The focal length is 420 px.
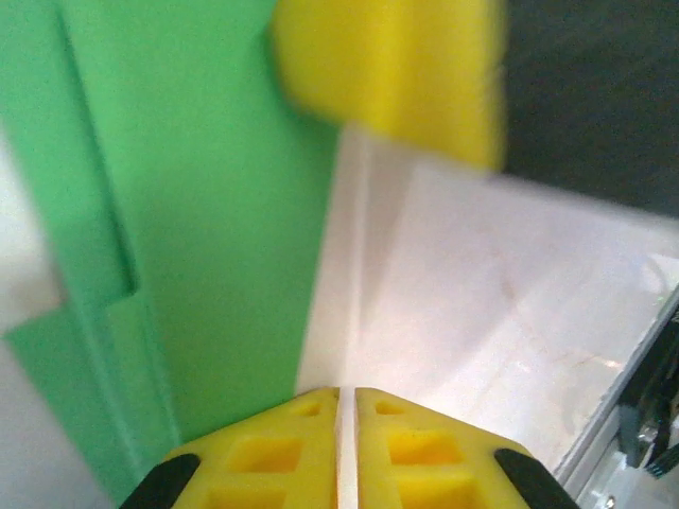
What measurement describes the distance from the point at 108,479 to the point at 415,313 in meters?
0.074

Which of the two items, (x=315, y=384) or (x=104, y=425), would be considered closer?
(x=104, y=425)

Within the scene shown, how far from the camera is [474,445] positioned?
0.213 feet

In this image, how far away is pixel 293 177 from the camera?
3.03 inches

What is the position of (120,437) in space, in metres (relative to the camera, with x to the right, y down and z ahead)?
(-0.036, 0.030, 0.067)

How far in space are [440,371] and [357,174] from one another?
67 mm

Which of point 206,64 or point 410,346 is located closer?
point 206,64

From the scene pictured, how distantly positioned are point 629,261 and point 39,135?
0.789ft

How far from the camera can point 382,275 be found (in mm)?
98

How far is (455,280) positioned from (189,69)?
8.5cm

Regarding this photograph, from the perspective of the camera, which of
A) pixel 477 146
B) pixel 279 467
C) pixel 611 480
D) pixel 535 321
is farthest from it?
pixel 611 480

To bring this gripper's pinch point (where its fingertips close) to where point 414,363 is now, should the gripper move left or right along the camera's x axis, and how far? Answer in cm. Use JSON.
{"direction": "right", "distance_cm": 1.9}

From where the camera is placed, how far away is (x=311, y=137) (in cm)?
7.8

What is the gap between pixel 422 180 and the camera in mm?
100

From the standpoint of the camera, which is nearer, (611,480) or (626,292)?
(626,292)

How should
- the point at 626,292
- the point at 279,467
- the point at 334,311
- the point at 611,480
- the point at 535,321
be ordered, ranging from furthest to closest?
the point at 611,480 > the point at 626,292 > the point at 535,321 > the point at 334,311 > the point at 279,467

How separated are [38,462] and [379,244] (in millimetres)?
71

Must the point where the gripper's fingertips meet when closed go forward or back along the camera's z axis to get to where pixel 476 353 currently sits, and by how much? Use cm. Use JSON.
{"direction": "forward", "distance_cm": 3.9}

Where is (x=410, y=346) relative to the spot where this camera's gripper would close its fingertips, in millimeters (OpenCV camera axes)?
(17, -10, 17)

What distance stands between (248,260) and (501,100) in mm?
49

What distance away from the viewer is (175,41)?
0.060m

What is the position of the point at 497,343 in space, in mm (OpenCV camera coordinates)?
(53, 30, 139)

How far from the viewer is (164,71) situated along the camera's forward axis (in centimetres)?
6.0

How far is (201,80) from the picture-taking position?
6.4cm

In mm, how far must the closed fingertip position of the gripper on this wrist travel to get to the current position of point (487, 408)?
74

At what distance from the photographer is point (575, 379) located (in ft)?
0.635

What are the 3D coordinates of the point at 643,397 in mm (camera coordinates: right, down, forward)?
(189, 89, 258)
